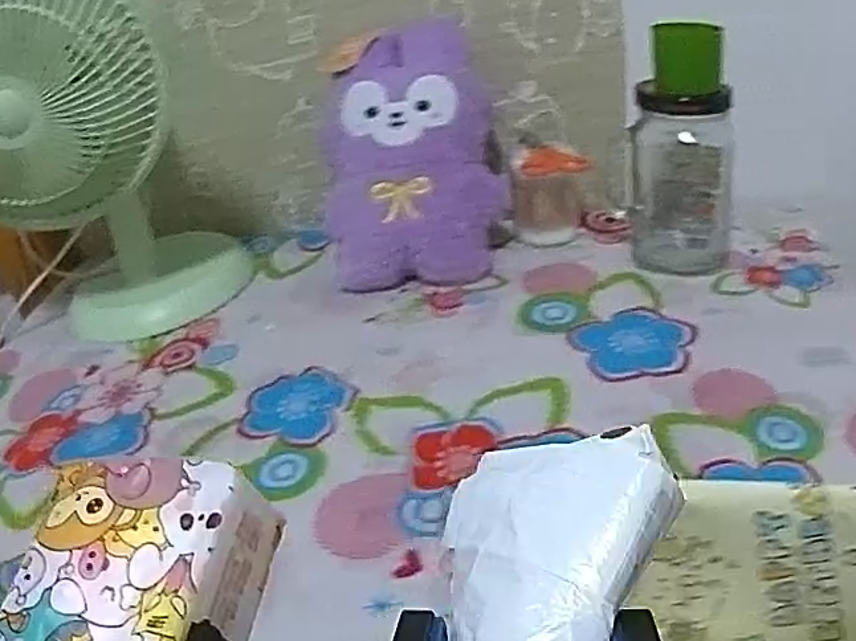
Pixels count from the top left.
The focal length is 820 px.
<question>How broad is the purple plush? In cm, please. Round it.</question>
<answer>13 centimetres</answer>
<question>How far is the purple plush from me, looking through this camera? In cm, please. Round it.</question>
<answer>58 centimetres</answer>
